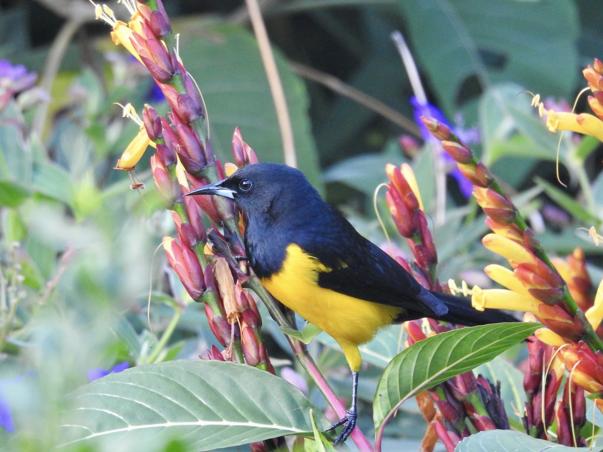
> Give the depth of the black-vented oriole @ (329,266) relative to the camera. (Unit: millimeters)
570 millimeters
